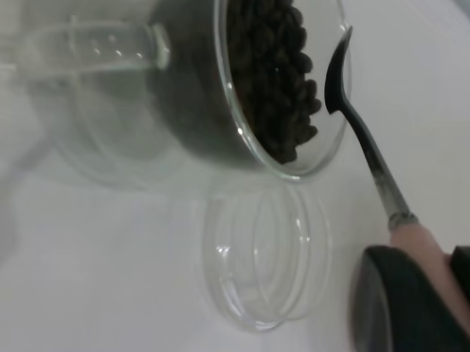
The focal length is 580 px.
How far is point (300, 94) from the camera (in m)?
0.218
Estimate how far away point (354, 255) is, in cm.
40.4
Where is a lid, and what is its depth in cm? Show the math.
Pixel: (266, 241)
Endpoints: (252, 195), (283, 321)
Size in pixels = sqrt((283 - 252)^2 + (321 - 195)^2) = 130 px
True size: about 7.6 cm
Distance from the camera = focal length * true size / size in pixels = 580 * 7.6 / 130 = 33.9 cm
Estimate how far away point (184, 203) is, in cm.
27.0
